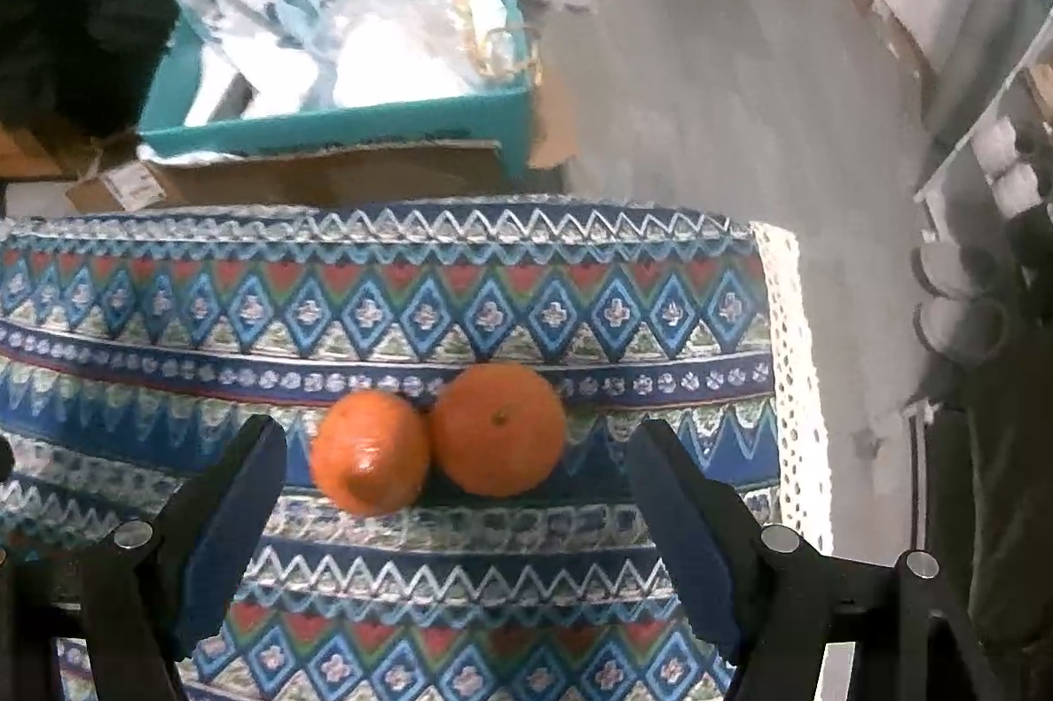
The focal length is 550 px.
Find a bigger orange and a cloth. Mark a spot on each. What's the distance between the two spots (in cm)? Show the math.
Bigger orange: at (496, 423), depth ≈ 24.3 cm
Cloth: at (457, 679), depth ≈ 23.3 cm
Offset in the image plane ≈ 14.4 cm
Depth offset = 24.3 - 23.3 = 1.0 cm
Straight-line distance = √(offset in the image plane² + depth offset²) = √(14.4² + 1.0²) = 14.4 cm
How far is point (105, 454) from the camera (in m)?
0.290
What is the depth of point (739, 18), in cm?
101.0
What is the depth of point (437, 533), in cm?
27.2
